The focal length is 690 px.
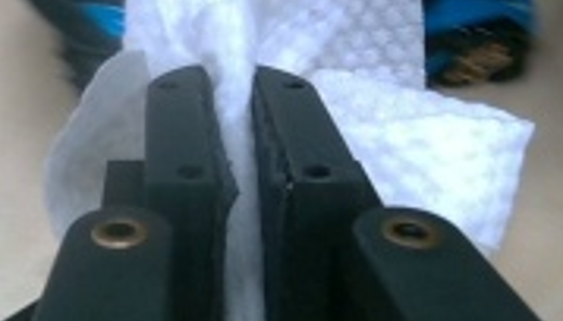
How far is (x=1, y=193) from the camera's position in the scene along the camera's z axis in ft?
0.490

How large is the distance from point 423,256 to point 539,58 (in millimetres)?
174

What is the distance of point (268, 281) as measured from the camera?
0.271 ft

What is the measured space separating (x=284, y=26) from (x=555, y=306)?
110 millimetres

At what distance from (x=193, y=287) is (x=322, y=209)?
0.016 metres

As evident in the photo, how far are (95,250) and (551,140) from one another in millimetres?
170

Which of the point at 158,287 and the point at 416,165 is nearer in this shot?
the point at 158,287

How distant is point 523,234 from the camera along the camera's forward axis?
0.611ft

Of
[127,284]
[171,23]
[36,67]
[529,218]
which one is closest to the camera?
[127,284]

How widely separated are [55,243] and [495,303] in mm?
109

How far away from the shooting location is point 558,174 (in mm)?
200

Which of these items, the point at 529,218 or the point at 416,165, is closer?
the point at 416,165

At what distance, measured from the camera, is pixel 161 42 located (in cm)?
9.5

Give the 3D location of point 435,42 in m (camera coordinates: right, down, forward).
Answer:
(0.039, -0.031, 0.184)

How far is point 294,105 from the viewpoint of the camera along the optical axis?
8.7 centimetres

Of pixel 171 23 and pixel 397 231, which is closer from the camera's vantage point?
pixel 397 231

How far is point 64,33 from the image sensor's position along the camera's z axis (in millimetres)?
143

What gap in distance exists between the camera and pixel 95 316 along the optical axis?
56mm

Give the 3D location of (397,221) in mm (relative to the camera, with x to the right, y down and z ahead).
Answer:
(11, 6, 71)

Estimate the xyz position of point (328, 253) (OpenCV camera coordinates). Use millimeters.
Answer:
(5, 10, 76)

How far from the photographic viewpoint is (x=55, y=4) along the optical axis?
142 mm

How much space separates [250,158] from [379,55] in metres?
0.035

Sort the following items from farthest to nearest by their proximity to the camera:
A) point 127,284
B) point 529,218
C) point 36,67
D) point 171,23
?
point 529,218, point 36,67, point 171,23, point 127,284
